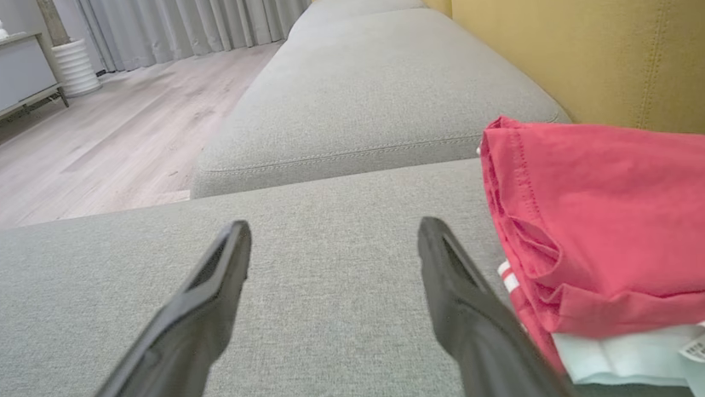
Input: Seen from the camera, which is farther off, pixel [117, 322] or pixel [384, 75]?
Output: pixel [384, 75]
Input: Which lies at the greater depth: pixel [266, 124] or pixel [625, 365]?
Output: pixel [266, 124]
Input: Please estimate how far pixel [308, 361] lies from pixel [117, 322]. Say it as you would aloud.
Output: fourteen centimetres
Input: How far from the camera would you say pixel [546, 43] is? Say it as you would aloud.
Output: sixty-nine centimetres
